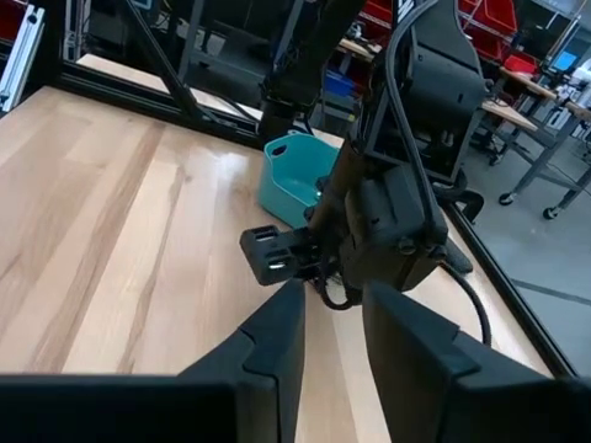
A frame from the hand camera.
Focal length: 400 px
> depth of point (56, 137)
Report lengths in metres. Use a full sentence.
Point (56, 137) lies at roughly 0.50 meters from the camera.
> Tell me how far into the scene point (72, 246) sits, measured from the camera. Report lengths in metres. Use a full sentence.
Relative to the camera, point (72, 246) sits at a depth of 0.38 meters.
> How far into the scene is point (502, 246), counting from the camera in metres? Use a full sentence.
Point (502, 246) appears at a camera distance of 2.82 meters.
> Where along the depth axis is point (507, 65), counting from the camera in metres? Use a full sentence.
The picture puts point (507, 65) at a depth of 3.75 meters.
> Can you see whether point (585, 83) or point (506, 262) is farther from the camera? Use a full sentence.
Between point (585, 83) and point (506, 262), the more distant from the lens is point (585, 83).
